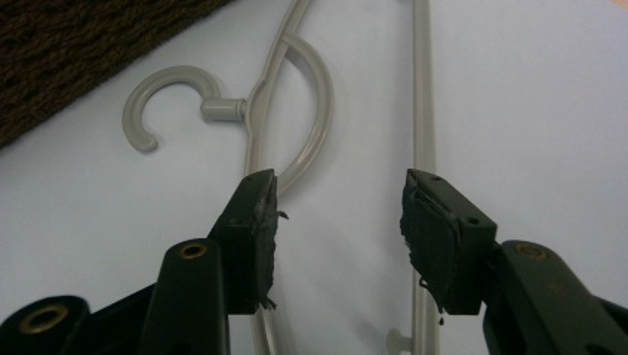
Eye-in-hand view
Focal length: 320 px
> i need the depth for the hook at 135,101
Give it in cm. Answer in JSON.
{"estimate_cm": 20.5}
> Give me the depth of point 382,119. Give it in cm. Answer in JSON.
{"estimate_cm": 19.5}
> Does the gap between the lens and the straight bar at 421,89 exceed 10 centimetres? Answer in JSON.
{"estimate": true}
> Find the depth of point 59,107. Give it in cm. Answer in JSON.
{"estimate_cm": 20.2}
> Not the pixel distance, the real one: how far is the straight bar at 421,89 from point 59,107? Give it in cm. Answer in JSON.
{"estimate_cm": 22.8}
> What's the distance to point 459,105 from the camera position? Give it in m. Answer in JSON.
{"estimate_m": 0.196}
